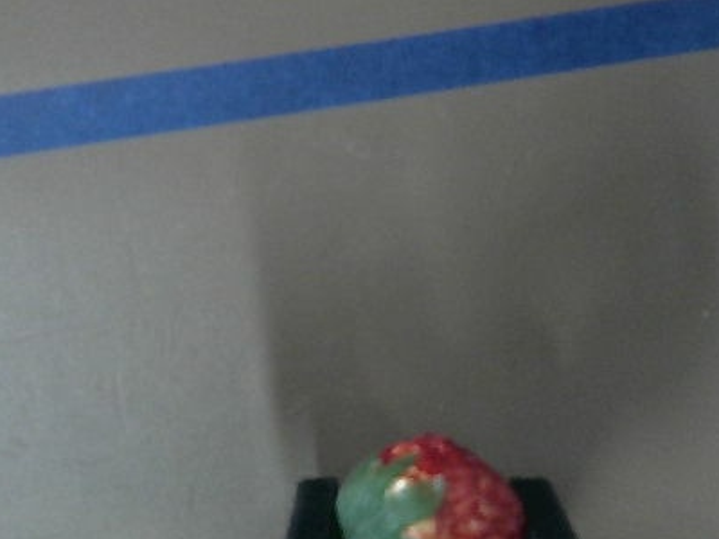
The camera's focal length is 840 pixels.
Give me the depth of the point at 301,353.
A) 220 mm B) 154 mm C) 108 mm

B

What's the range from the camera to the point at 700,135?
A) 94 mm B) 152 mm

B

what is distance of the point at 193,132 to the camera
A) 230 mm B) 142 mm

B

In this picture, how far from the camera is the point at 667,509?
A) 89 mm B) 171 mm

B

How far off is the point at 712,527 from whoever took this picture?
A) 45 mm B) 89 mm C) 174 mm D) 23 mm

C

